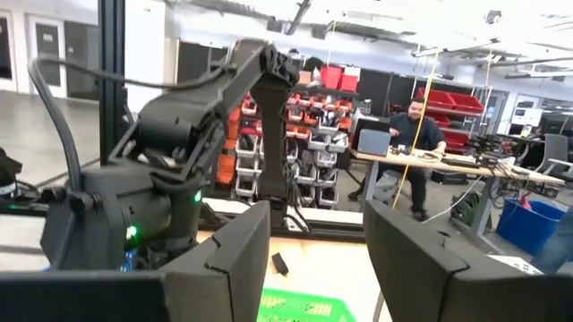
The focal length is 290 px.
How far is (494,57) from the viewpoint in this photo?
487.9 centimetres

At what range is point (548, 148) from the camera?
3668 mm

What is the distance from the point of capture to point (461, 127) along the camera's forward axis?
4.89m

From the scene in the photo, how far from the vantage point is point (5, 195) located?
0.61 meters

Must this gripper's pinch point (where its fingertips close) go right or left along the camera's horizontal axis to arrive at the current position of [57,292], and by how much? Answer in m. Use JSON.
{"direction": "left", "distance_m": 0.038}

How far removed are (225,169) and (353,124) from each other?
1238 millimetres

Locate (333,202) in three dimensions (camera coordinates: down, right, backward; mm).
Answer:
(341, 379, -2437)

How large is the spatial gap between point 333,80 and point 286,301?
199.6cm

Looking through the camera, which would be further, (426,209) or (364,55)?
(364,55)

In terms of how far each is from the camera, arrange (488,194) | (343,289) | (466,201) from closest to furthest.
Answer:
(343,289) < (488,194) < (466,201)

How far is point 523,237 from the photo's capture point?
9.122 ft

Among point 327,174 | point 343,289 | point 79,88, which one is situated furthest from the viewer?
point 79,88

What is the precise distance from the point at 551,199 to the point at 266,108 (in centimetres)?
396.4

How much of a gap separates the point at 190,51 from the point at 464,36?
4.40 m

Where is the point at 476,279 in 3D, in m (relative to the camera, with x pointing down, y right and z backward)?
(0.022, 0.035, -0.052)

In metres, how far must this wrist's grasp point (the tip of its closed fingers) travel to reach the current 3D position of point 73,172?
0.18

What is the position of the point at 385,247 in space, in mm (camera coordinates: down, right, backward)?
(25, 29, -86)

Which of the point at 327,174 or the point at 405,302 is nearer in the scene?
the point at 405,302

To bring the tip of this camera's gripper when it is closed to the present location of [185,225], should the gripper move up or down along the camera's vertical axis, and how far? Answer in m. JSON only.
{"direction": "down", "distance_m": 0.043}

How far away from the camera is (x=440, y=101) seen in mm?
4763

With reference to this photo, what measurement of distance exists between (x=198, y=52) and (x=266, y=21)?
4.080 feet

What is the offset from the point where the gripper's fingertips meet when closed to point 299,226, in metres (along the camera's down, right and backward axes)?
(0.138, 0.016, -0.592)

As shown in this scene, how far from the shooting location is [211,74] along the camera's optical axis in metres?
0.34

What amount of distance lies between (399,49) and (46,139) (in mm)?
5423

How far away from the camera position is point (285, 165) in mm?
620

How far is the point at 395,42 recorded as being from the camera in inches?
191.32
